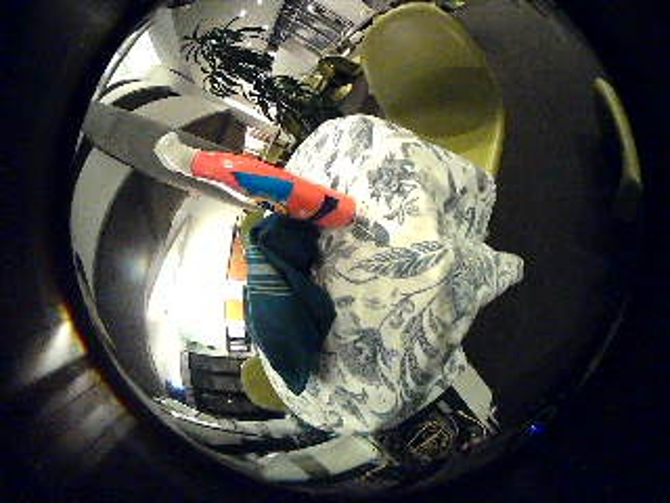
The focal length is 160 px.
range offset the spot at pixel column 459, row 181 behind the blue-and-white floral tablecloth at column 419, row 304 ... 0.124 m
the spot at pixel column 386, row 281 / the dark teal cloth at column 285, row 304 distance ... 0.131 m
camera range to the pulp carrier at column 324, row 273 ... not in the image
